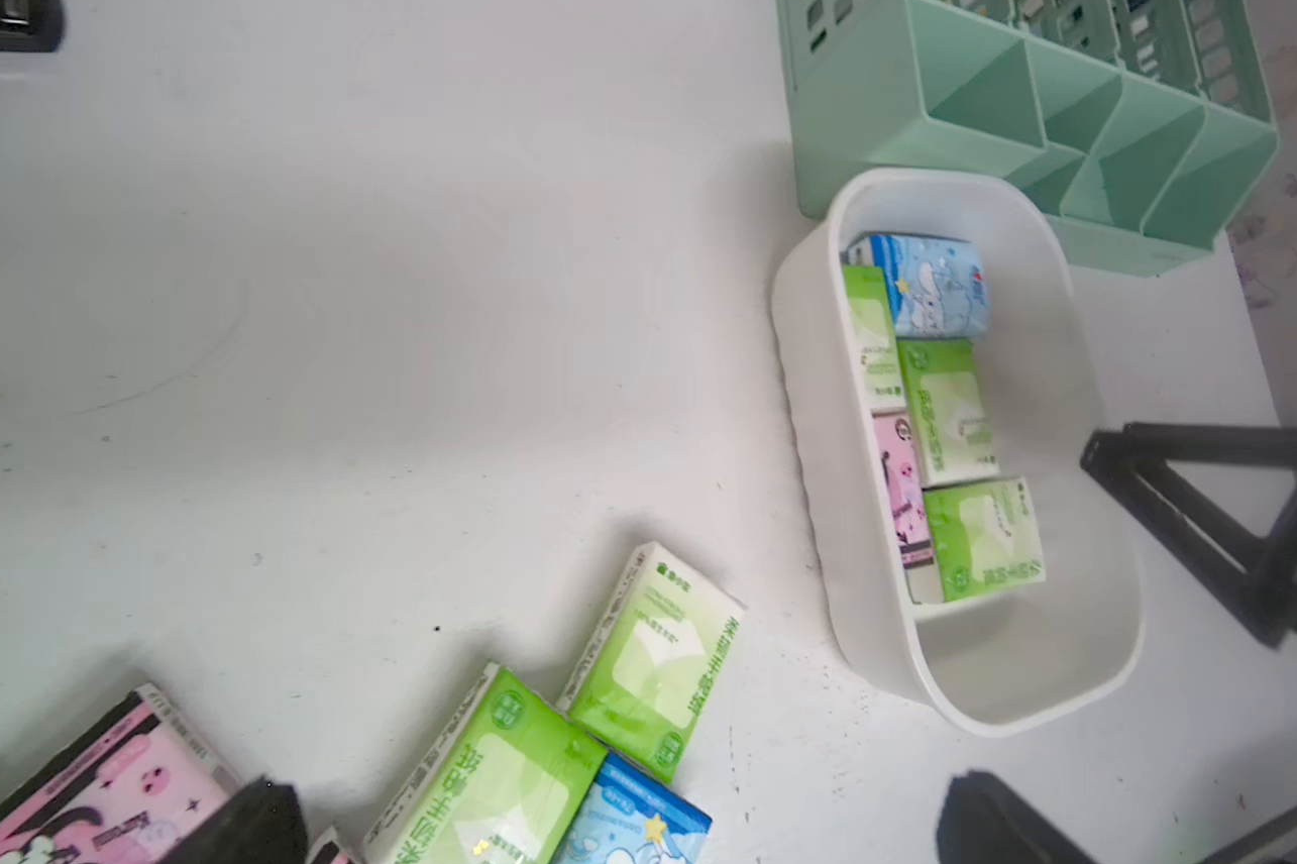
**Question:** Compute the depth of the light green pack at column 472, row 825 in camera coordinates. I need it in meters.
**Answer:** 0.235

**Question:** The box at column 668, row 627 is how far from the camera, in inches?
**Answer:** 10.9

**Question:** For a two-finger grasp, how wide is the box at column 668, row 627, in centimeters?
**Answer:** 5.4

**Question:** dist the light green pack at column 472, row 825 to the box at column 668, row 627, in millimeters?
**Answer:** 97

